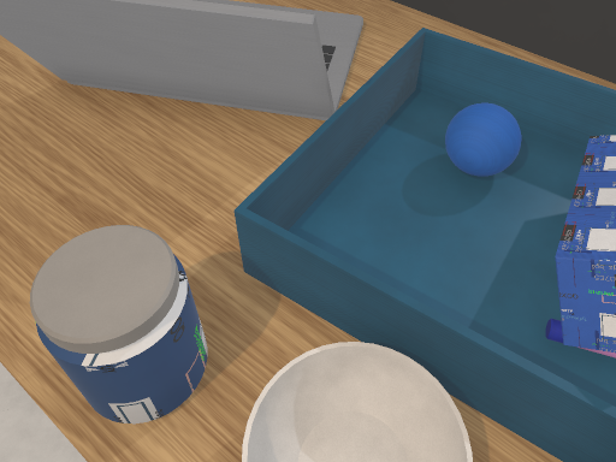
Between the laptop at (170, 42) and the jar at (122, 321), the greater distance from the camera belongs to the laptop.
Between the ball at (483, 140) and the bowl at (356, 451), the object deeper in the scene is the ball.
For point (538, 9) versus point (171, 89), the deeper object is point (538, 9).
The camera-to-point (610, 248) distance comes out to 301 mm.
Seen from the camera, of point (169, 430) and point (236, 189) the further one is point (236, 189).
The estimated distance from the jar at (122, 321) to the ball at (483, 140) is 318 mm.
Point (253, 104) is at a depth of 543 mm.
